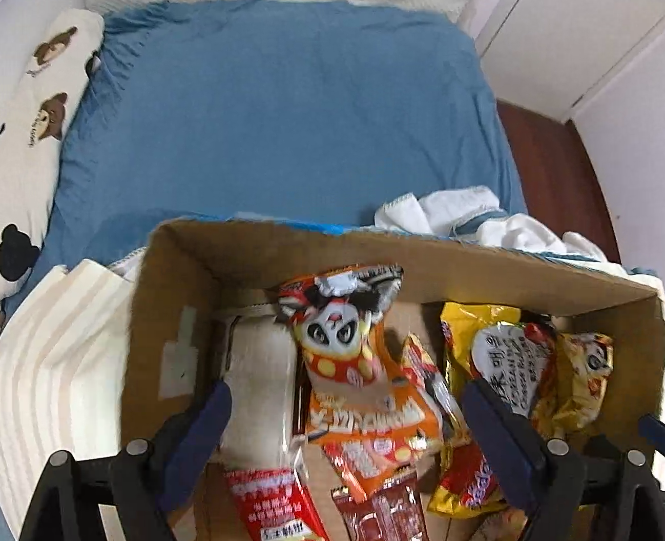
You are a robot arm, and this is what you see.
Prompt: Compare the depth of the surface at x=334, y=411 and the surface at x=558, y=203; which is closer to the camera?
Response: surface at x=334, y=411

Prompt: How far back from the lens is the surface at x=240, y=321? Report lengths in cm.
Response: 18.6

Prompt: Guess how far the surface at x=470, y=257 is from the lens. Report lengths in cm.
Response: 13.4

Prompt: please estimate depth for the surface at x=530, y=170
Report lengths in cm.
Response: 129.3

Prompt: Does the surface at x=182, y=85 sit beyond the 120 centimeters mark from the camera? Yes or no?
Response: No.

Prompt: Depth to the surface at x=266, y=468, please. Report lengths in cm.
Response: 17.7

